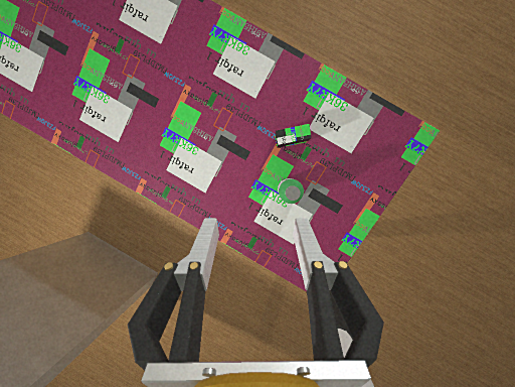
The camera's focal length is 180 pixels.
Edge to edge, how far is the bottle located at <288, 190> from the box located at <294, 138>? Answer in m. 0.08 meters
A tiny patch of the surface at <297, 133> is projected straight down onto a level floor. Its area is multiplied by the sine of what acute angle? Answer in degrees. 90 deg
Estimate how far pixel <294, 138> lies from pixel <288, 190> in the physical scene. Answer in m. 0.13 meters
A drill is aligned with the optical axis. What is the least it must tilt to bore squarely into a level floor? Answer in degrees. 8 deg
